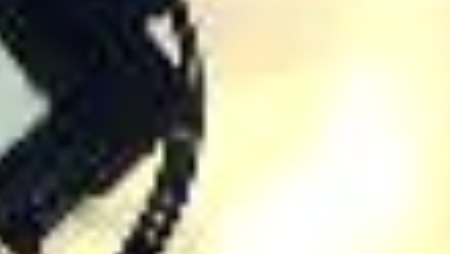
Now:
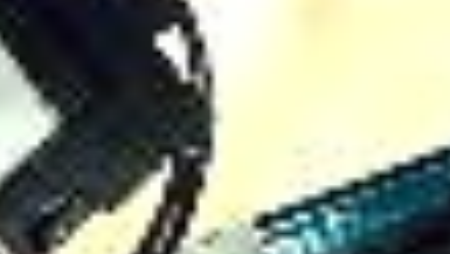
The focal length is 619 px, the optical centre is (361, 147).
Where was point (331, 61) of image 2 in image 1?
out of view
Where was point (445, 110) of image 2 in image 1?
out of view
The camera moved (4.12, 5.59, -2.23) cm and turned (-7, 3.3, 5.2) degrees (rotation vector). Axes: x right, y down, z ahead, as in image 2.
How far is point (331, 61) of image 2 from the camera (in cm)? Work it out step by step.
Same point in image 1: out of view, so can't triangulate
Estimated depth ≈ 22.3 cm
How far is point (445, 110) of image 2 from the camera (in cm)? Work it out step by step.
Same point in image 1: out of view, so can't triangulate
Estimated depth ≈ 27.0 cm
